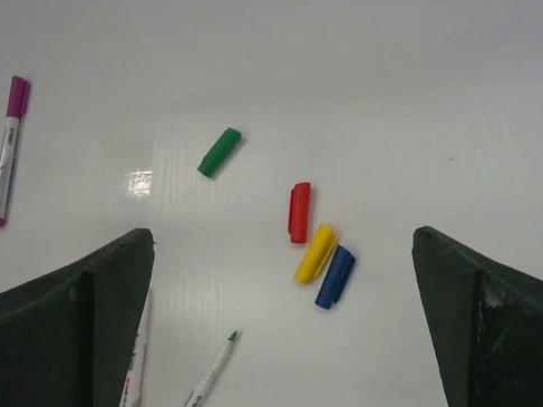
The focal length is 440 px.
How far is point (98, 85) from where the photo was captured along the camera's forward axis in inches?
15.29

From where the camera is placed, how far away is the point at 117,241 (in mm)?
131

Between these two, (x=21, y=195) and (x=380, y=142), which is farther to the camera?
(x=21, y=195)

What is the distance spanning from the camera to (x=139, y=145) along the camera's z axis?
361 mm

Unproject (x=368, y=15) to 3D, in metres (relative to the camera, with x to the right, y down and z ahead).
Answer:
(0.075, -0.146, 0.331)

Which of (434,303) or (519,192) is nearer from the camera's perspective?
(434,303)

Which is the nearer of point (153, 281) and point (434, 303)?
point (434, 303)

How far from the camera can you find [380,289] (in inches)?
11.13

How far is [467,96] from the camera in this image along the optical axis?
29.5 centimetres

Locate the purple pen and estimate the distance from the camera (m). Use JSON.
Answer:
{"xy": [5, 152], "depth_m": 0.387}

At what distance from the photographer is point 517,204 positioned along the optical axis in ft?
0.888

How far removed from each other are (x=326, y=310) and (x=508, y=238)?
0.407ft

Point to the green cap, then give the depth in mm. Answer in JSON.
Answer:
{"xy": [219, 152], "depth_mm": 330}

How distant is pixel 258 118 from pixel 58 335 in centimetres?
26.5

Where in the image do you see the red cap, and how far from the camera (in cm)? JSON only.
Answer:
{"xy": [300, 212], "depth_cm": 30.1}

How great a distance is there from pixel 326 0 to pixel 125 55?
0.182 m

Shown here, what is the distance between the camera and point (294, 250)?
30.5cm

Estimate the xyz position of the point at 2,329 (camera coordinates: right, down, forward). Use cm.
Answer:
(-4.4, 2.1, 7.3)

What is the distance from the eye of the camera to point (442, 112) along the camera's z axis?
29.8 centimetres
